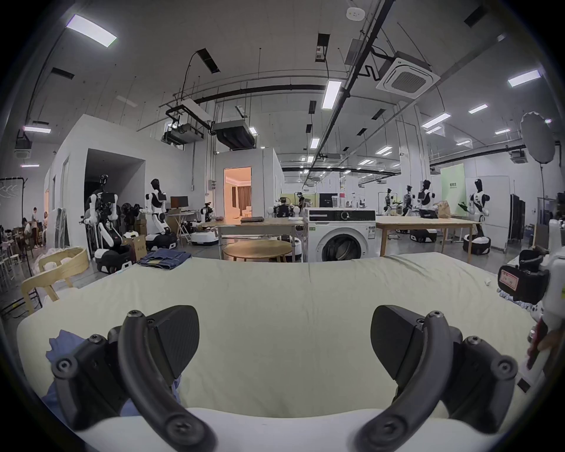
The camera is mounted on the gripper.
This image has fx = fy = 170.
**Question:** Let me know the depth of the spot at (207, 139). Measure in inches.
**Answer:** About 212.3 in.

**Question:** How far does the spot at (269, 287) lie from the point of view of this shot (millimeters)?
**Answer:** About 624 mm.

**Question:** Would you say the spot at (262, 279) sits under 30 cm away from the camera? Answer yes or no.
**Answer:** No.

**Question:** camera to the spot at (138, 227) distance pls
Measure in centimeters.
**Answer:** About 340.9 cm.

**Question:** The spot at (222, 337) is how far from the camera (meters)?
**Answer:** About 0.332 m.

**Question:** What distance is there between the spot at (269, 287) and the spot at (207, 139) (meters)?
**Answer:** About 6.548 m.

